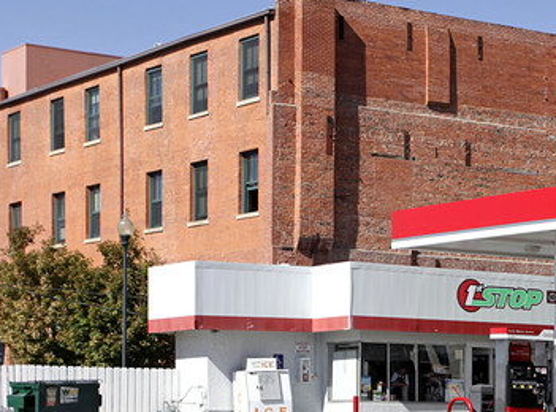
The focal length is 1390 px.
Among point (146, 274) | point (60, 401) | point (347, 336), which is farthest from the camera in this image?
point (146, 274)

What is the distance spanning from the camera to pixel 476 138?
4491 centimetres

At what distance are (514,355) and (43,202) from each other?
25.8 m

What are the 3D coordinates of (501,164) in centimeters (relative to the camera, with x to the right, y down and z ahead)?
(732, -138, 4539)

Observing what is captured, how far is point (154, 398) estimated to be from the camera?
36.6 m

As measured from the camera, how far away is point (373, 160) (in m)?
42.4

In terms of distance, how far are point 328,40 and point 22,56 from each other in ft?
65.1

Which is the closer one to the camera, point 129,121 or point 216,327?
point 216,327

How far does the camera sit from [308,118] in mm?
40681

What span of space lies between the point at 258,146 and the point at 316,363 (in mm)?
6902

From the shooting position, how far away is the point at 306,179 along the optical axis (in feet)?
133

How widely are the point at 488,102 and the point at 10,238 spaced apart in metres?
16.8

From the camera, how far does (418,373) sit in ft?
127

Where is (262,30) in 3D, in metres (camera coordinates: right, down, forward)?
(-0.47, -5.19, 41.19)

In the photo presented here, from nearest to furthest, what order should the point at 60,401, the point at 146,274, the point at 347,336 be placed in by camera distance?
the point at 60,401
the point at 347,336
the point at 146,274

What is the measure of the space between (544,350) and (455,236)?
3467mm

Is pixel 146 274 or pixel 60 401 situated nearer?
pixel 60 401

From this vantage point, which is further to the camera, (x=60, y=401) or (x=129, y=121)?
(x=129, y=121)

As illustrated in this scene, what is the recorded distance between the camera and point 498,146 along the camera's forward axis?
149 feet

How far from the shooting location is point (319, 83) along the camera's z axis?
135ft

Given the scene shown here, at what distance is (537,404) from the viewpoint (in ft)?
100

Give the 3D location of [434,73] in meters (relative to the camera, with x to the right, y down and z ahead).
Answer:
(4.94, -4.17, 43.68)

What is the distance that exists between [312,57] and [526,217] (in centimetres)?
1240
